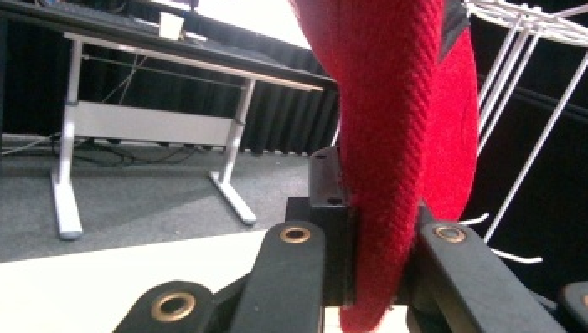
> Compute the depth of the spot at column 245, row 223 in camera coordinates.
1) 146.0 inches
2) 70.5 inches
2
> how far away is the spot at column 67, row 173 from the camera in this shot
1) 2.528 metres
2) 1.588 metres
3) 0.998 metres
2
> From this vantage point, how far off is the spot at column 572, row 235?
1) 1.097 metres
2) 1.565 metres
1
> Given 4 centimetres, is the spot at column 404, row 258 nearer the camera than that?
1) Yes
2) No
2
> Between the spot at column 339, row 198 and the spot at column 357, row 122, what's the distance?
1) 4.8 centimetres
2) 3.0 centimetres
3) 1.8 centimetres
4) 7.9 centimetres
3
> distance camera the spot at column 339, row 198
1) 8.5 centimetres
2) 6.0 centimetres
1
